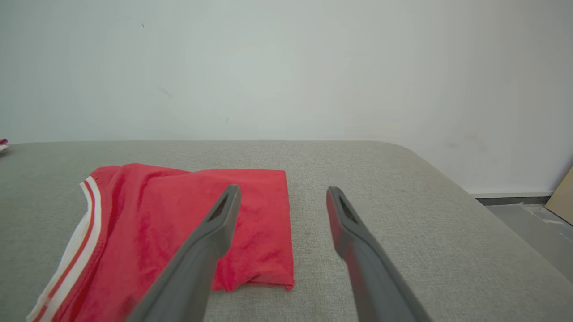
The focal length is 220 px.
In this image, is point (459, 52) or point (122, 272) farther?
point (459, 52)

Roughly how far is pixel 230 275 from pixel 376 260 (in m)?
0.16

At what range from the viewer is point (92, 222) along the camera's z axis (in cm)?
20.8

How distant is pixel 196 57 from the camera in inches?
22.43

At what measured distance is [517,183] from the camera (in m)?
0.80

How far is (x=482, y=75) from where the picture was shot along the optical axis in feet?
2.00

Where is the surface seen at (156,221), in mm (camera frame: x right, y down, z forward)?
(-122, 58, 209)

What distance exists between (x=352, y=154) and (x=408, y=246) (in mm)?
214

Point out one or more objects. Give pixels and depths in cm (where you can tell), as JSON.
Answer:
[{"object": "tan board", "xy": [566, 196]}, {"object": "folded garment", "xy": [157, 223], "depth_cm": 20.7}, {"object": "grey floor", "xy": [528, 223], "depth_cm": 78.3}]

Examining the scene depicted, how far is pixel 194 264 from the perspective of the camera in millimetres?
66

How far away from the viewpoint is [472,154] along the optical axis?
73.2 cm

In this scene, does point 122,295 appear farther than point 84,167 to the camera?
No

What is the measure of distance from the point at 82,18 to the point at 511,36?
3.684 ft

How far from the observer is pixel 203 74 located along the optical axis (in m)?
0.59

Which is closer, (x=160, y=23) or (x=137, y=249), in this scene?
(x=137, y=249)

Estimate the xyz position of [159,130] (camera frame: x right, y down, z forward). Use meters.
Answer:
(-0.374, -0.088, 0.654)

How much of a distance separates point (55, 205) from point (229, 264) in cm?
25.5

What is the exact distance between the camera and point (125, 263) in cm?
18.1
